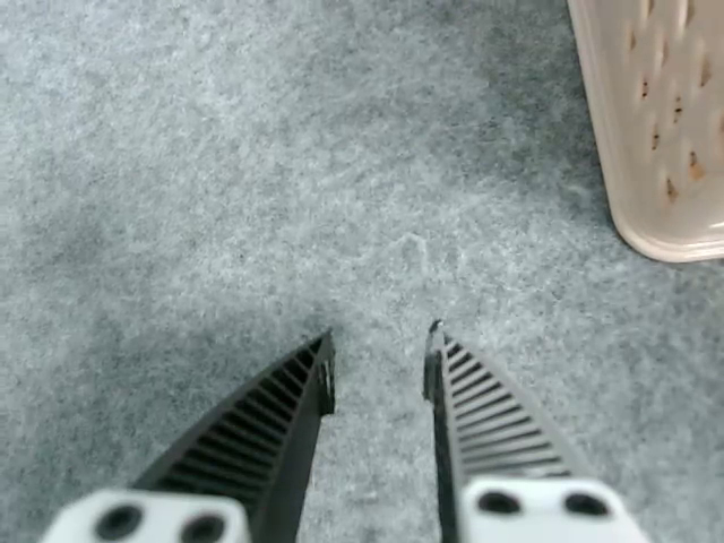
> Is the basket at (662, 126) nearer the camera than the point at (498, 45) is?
yes
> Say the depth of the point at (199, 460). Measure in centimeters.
It's roughly 8.7 centimeters from the lens.
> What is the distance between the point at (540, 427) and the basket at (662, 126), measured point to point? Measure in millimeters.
Roughly 93 millimeters.
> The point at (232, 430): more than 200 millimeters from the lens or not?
no
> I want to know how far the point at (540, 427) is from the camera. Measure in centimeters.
9.1 centimeters or so.
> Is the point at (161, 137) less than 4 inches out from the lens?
no
